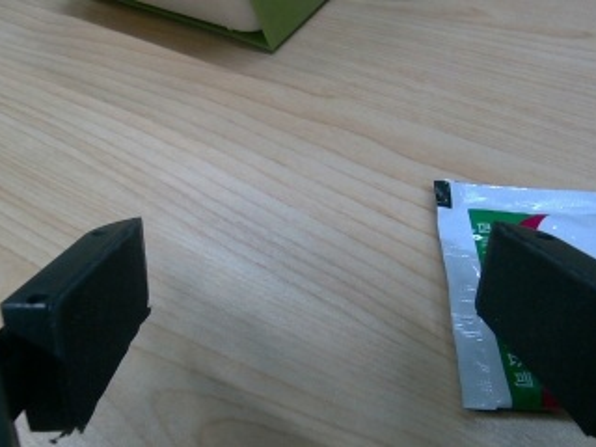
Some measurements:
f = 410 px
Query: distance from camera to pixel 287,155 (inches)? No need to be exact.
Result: 6 inches.
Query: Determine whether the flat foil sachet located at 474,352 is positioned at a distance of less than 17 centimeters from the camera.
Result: yes
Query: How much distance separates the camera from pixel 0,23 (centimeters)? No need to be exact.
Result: Around 21 centimeters.
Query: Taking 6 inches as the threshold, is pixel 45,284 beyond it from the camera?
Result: no
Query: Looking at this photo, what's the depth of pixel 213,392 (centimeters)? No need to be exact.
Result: 10 centimeters, roughly.
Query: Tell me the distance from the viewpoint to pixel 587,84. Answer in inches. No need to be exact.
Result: The camera is 7 inches from pixel 587,84.
